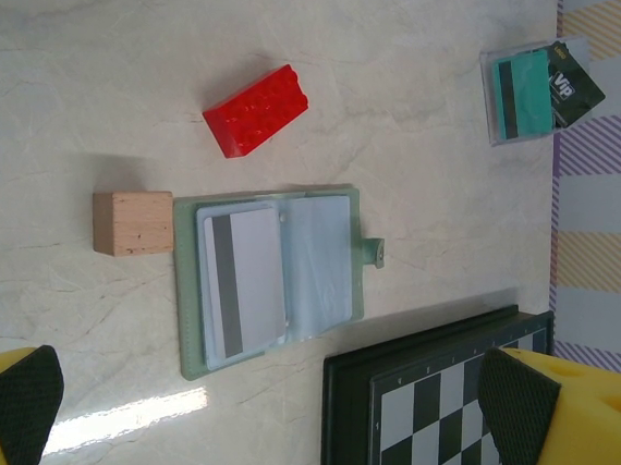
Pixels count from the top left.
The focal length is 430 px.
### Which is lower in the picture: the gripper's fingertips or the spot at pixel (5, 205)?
The gripper's fingertips.

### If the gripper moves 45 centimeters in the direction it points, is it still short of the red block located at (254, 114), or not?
No.

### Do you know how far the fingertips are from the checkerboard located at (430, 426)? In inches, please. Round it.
12 inches.

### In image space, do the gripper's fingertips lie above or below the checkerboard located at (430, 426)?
Above.

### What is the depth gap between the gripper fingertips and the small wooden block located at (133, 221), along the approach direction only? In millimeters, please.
107 millimeters.

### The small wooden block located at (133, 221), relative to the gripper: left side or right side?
Left.

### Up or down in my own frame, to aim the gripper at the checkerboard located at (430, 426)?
Down.

